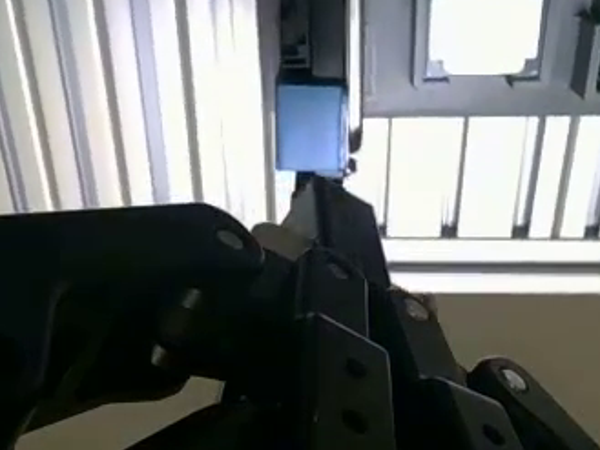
Depth-wise, of pixel [562, 427] and pixel [345, 53], the nearer is pixel [562, 427].
Pixel [427, 175] is at a depth of 38.4 centimetres.
Between pixel [285, 153] and pixel [225, 144], the one closer to the camera is pixel [285, 153].
Along the depth axis, pixel [334, 223] lies beyond pixel [75, 383] by 4.9 centimetres.
A string stretched from pixel [225, 144] to pixel [562, 427] would measure 29.5 centimetres.
The 3D distance between pixel [334, 223] and pixel [285, 153] comes to 7.3 centimetres.
